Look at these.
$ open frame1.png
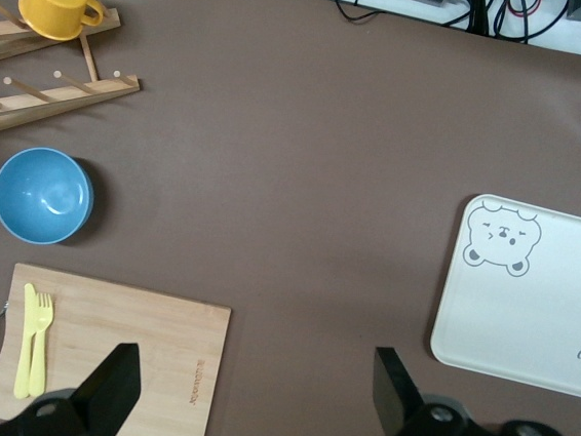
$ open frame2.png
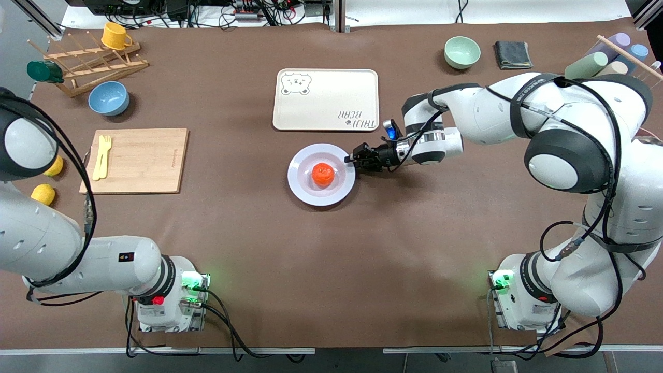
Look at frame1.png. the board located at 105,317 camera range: 23.1 inches
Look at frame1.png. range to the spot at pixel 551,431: 3.9 inches
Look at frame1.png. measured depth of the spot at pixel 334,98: 23.8 inches
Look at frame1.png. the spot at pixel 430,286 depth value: 24.1 inches
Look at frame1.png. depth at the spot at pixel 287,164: 23.8 inches
